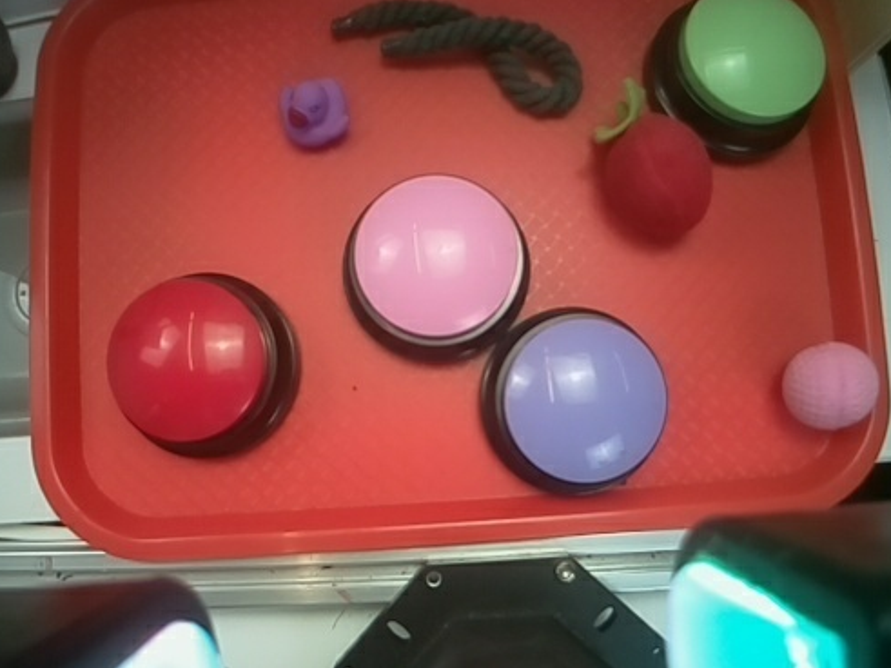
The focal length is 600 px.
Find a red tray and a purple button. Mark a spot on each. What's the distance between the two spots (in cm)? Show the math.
Red tray: at (175, 195), depth ~ 29.0 cm
Purple button: at (581, 398), depth ~ 26.0 cm
Offset across the image ~ 21.8 cm
Depth offset = 29.0 - 26.0 = 3.0 cm
Total distance = sqrt(offset across the image**2 + depth offset**2) = sqrt(21.8**2 + 3.0**2) = 22.0 cm
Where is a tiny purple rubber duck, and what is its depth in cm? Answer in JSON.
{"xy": [314, 115], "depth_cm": 27.9}
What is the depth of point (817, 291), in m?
0.30
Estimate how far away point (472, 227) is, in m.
0.26
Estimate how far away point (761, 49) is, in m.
0.27
